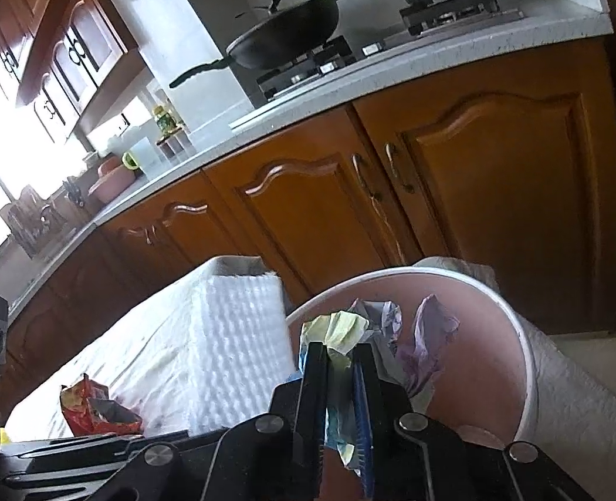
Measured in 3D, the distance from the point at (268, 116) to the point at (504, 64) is 0.458 meters.
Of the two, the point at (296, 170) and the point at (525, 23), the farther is the point at (296, 170).
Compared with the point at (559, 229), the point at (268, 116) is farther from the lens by 0.137 meters.
